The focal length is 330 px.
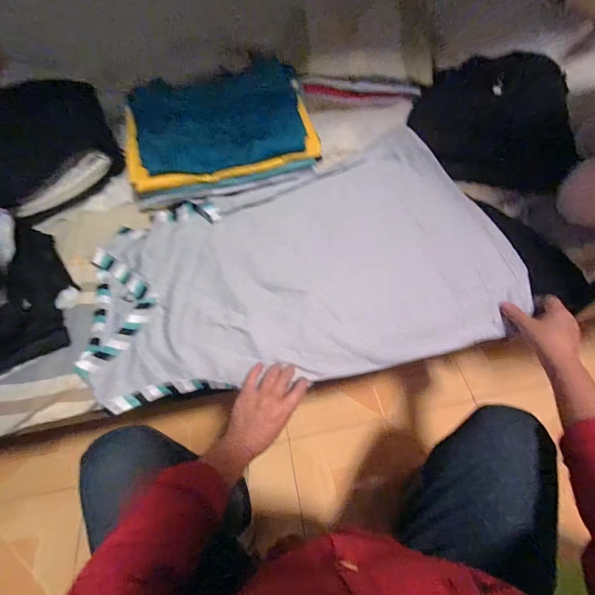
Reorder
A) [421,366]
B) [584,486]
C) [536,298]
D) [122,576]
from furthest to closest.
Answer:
[421,366] > [536,298] > [584,486] > [122,576]

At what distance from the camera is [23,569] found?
0.755 metres

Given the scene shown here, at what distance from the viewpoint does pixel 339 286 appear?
543mm

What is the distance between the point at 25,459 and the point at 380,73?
1229mm

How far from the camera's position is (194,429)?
0.892m

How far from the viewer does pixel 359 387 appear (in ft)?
2.980

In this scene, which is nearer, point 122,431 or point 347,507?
point 122,431

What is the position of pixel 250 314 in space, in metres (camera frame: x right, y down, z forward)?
(-0.074, 0.027, 0.525)

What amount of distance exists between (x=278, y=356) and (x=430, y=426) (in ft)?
1.787

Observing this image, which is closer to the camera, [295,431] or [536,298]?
[536,298]

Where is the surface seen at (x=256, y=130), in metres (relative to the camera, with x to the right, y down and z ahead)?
(-0.077, -0.316, 0.633)

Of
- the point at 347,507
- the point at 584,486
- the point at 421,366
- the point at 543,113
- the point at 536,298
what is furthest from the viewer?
the point at 421,366

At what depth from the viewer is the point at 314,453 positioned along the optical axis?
829mm

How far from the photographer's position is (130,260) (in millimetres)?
567

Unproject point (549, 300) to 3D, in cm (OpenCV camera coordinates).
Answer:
(38.0, 0.5, 50.4)

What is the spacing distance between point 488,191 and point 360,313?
364 millimetres

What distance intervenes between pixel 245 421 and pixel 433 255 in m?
0.395

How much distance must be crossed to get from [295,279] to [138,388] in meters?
0.288

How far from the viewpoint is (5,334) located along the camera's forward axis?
467 mm

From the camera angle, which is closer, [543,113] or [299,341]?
[299,341]

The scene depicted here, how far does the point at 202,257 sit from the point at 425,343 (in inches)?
15.74

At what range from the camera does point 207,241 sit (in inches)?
23.27

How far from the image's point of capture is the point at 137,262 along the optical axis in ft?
1.848
